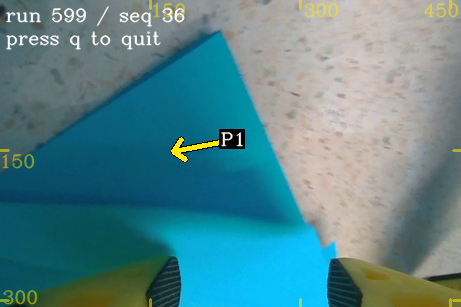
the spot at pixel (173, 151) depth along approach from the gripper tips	15 millimetres
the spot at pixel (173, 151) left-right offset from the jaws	left by 23 millimetres
